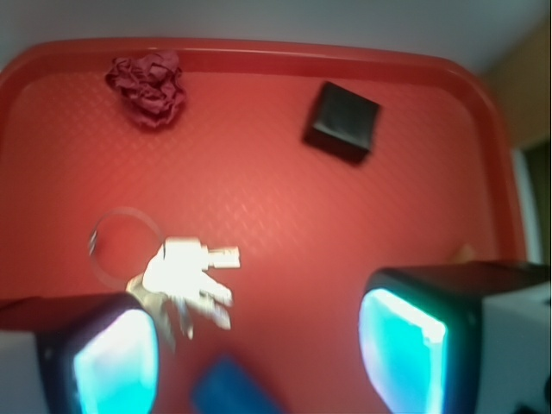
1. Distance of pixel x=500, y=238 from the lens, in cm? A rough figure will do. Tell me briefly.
The camera is separated from pixel x=500, y=238 by 21 cm.
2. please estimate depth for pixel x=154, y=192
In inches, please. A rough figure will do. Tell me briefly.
Along the camera's viewing axis, pixel x=154, y=192 is 8 in out.
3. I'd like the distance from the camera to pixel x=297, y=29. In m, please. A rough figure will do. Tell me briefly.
In camera coordinates, pixel x=297, y=29 has a depth of 0.22 m.
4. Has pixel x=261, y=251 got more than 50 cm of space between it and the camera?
No.
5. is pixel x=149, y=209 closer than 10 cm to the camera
No.
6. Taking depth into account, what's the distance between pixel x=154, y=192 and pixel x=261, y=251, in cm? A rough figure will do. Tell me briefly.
Measured in 3D, the distance from pixel x=154, y=192 to pixel x=261, y=251 is 9 cm.
